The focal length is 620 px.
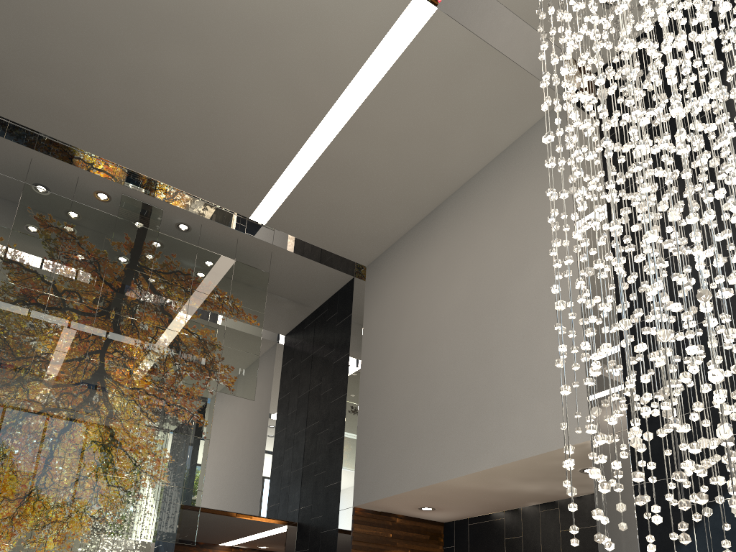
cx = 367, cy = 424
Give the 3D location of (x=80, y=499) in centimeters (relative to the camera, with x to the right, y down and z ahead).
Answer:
(-271, 70, 584)

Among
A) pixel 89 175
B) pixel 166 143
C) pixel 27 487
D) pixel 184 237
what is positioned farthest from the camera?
pixel 184 237

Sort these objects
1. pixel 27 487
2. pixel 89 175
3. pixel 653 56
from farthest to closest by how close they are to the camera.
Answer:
pixel 89 175 → pixel 27 487 → pixel 653 56

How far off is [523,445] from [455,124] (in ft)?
10.1

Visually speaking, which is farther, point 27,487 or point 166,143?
point 166,143

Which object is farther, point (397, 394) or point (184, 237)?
point (184, 237)

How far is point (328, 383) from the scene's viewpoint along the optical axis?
8.18 meters

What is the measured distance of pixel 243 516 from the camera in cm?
782

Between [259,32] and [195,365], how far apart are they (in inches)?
129

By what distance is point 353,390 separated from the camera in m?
7.54

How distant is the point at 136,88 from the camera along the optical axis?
217 inches

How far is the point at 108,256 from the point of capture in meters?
6.59

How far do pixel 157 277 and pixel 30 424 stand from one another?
6.93 ft

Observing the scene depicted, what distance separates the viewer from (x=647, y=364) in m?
4.11

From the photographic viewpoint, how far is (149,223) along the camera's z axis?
22.8 ft

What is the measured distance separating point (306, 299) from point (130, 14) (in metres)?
4.32

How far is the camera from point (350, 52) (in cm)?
509

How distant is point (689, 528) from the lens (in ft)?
11.9

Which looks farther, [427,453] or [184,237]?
[184,237]

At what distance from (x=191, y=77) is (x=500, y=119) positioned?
277cm

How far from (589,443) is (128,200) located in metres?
5.56

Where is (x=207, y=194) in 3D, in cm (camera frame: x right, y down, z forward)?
(-177, -253, 682)

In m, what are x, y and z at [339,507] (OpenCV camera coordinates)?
(-0.33, 0.96, 7.19)
